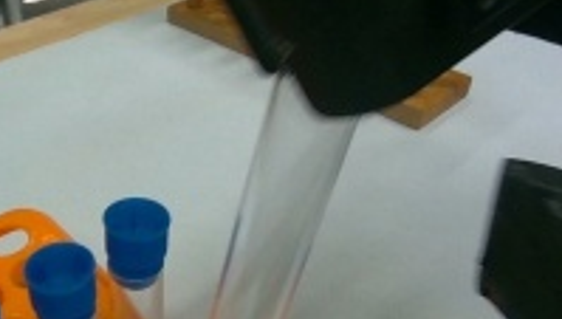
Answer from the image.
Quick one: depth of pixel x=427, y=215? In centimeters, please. about 34.8 cm
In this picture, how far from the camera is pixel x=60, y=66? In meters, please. about 0.449 m
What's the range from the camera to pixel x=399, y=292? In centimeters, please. about 30.0 cm
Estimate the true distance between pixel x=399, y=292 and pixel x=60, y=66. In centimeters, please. about 29.9 cm
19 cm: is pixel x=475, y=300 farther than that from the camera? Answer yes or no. yes
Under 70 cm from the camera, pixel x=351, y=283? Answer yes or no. yes
